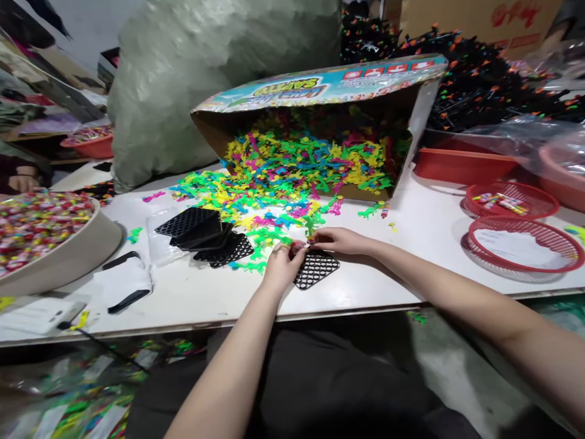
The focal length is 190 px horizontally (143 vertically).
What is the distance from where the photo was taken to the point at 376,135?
1.584ft

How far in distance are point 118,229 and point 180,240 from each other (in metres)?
0.363

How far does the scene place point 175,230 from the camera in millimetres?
360

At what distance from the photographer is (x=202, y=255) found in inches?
16.14

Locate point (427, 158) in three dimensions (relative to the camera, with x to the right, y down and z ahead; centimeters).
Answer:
(35.6, -21.3, 49.4)

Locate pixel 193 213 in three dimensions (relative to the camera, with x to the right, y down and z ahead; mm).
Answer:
(-203, -17, 401)

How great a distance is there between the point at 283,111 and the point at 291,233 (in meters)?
0.464

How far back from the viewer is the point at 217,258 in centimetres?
39.8

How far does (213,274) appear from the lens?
397 millimetres

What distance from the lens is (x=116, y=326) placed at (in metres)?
0.357

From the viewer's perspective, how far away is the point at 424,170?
515 millimetres

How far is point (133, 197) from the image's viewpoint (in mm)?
725

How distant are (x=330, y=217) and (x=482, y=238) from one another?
0.299 m

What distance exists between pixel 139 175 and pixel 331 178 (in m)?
0.695

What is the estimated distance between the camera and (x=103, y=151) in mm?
1089

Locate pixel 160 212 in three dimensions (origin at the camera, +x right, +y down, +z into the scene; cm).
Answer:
(-40.0, -2.6, 59.0)

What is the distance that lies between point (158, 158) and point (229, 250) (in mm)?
527
